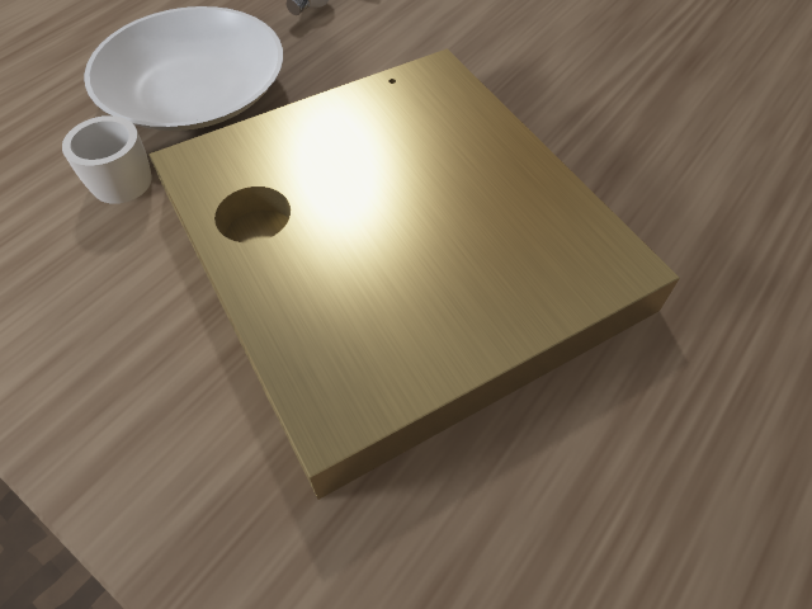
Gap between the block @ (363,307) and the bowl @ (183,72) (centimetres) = 1.5
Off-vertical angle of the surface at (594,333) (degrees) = 0
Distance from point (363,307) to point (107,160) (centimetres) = 15.9
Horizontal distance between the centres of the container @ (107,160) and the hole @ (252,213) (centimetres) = 9.8
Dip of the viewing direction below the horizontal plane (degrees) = 56
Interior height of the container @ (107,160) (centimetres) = 2.8
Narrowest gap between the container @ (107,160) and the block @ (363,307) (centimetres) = 0.7
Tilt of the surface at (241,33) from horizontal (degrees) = 44
